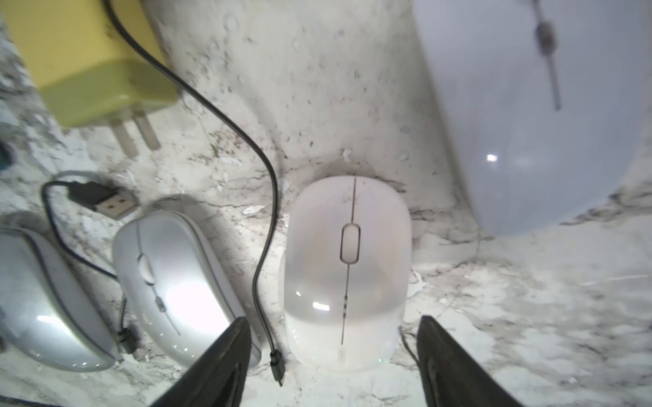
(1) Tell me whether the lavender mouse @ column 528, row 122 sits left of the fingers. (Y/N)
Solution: N
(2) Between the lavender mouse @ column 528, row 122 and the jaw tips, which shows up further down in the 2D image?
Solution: the jaw tips
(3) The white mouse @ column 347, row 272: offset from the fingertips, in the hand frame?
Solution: 0.008 m to the right / 0.019 m up / 0.012 m forward
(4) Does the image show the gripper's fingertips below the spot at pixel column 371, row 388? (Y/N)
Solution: N
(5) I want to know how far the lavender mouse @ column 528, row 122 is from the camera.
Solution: 0.075 m
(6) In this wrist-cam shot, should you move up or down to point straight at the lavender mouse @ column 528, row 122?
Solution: up
